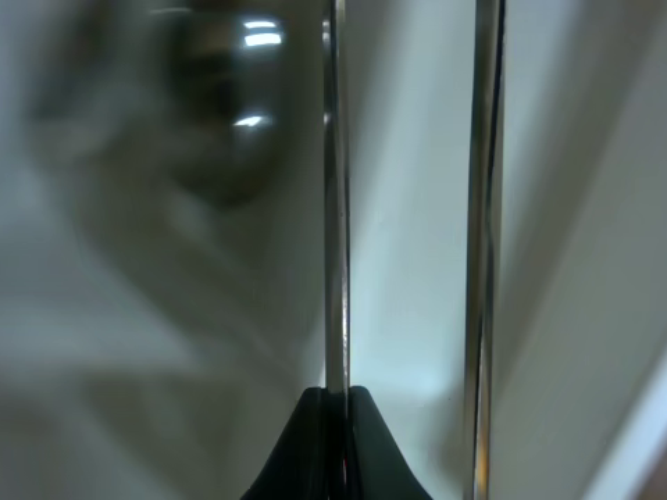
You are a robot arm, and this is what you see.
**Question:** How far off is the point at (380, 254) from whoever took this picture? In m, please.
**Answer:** Its depth is about 0.158 meters.

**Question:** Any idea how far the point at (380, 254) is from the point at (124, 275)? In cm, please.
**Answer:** Just about 8.5 centimeters.

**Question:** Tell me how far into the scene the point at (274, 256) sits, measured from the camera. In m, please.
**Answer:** The point at (274, 256) sits about 0.152 meters away.

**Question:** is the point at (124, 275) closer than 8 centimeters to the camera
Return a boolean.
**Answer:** False

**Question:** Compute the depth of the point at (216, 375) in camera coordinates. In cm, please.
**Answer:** Looks like 16.6 centimeters.

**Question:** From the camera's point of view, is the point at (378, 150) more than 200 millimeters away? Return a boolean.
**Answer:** False

